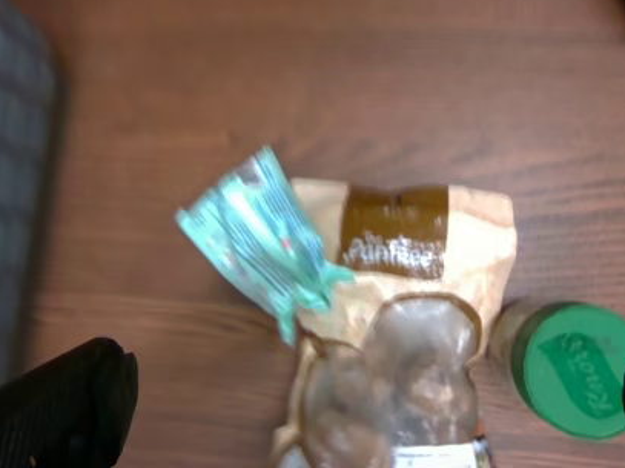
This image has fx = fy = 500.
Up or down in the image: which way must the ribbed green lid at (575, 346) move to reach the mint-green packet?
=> up
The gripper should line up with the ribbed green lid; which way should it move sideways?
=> right
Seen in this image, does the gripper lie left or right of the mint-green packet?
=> right
